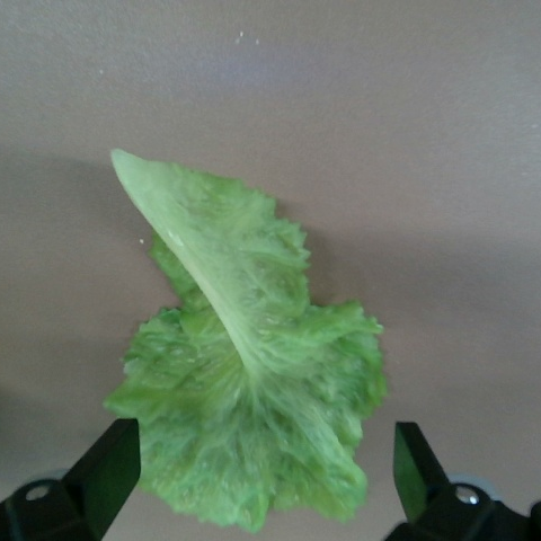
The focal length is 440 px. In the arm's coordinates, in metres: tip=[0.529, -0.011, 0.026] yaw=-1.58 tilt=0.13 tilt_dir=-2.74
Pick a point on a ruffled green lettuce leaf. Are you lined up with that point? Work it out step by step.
Ruffled green lettuce leaf: pixel (246, 383)
Going straight down, the gripper lands at: (270, 409)
Error right in the image ~ -0.009 m
Error up in the image ~ 0.013 m
Image right, in the arm's axes = (cos(yaw), sin(yaw)) = (cos(-1.58), sin(-1.58)) = (-0.009, -1.000)
Image up, in the arm's axes = (-sin(yaw), cos(yaw)) = (1.000, -0.009)
Move = error right * image right + error up * image up = -0.009 * (-0.009, -1.000) + 0.013 * (1.000, -0.009) = (0.013, 0.009) m
Goal = tip + move = (0.529, -0.011) + (0.013, 0.009) = (0.542, -0.002) m
Distance to move = sqrt(0.013**2 + 0.009**2) = 0.016 m
Lined up (within 0.02 m)? 0.016 < 0.02, so yes
